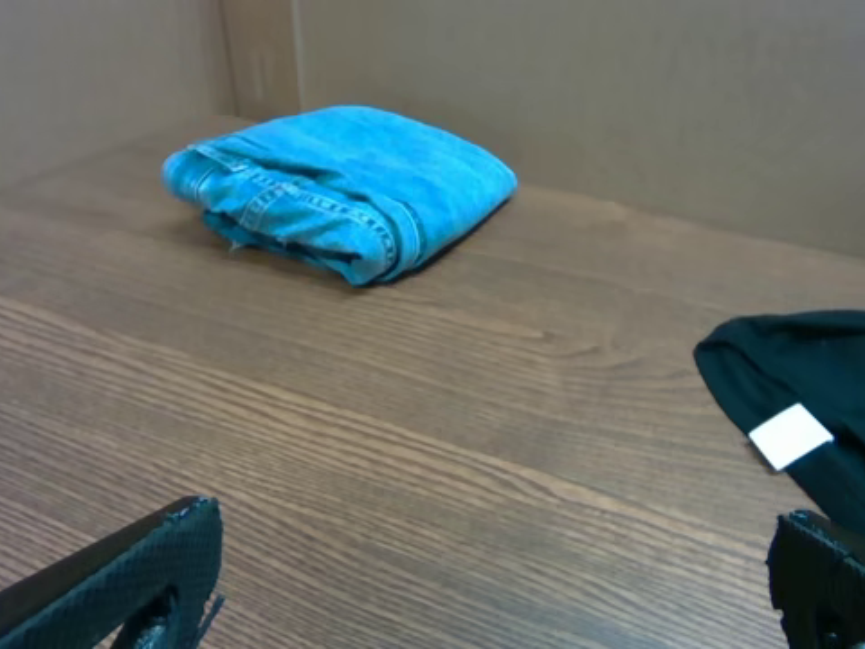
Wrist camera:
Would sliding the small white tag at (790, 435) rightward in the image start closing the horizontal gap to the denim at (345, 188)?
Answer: No.
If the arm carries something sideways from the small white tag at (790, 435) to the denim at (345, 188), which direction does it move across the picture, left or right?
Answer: Left.
